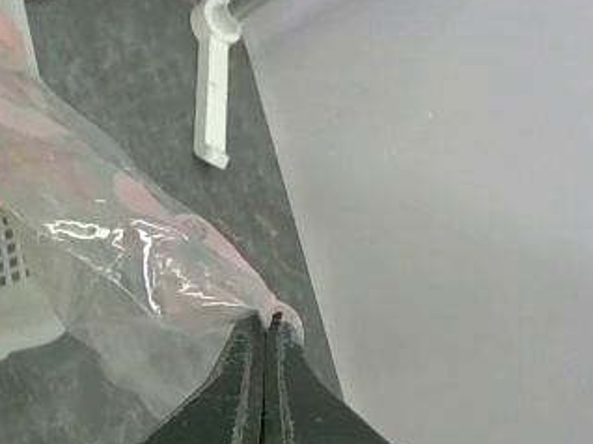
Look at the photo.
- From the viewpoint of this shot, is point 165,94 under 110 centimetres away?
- Yes.
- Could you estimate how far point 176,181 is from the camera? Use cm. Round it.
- Approx. 74 centimetres.
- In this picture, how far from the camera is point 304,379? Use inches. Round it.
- Approx. 4 inches.
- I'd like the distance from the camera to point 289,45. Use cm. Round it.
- Approx. 88 centimetres.
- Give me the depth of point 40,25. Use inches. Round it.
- Approx. 26 inches.
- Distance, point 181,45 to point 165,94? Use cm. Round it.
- Approx. 7 centimetres.
